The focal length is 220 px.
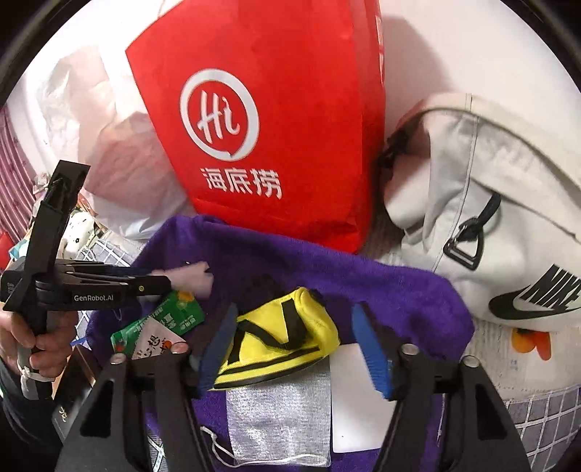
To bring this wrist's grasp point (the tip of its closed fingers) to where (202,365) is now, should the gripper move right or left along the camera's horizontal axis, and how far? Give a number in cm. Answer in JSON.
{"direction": "left", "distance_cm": 3.4}

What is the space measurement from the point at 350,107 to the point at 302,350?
154 mm

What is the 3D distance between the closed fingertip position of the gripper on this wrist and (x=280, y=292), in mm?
82

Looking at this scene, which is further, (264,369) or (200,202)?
(200,202)

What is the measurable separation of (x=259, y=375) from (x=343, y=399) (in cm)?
5.8

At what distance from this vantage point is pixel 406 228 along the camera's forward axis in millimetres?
183

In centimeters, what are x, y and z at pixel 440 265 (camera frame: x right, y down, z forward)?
(11.8, 1.5, 15.4)

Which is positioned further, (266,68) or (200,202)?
(200,202)

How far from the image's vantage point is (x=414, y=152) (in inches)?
6.41

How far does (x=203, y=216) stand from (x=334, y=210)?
6.26 inches

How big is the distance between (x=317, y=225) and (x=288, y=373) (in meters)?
0.124

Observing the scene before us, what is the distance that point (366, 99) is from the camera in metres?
0.116

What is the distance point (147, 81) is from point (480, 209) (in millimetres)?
313

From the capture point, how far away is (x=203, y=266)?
23.2cm

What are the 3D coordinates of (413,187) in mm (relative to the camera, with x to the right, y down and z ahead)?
(98, -50, 162)

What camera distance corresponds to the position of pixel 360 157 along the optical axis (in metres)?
0.138

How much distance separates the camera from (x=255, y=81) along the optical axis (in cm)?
11.8

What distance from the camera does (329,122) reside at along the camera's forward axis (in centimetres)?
12.5

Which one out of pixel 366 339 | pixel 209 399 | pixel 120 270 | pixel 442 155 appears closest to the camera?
pixel 366 339

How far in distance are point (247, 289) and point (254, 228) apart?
0.066m

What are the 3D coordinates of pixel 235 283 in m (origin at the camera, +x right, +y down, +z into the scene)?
(-0.062, 0.038, 0.227)

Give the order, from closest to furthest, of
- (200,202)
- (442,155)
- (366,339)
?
(366,339) < (442,155) < (200,202)

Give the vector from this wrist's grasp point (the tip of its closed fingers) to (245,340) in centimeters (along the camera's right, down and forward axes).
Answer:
(-3.8, 3.2, 2.4)

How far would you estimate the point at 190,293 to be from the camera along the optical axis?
0.705 ft

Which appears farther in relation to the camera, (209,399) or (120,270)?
(120,270)

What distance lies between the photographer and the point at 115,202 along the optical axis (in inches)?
8.87

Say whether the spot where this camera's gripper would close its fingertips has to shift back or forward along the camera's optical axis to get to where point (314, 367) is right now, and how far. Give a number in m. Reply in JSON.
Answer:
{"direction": "forward", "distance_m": 0.024}
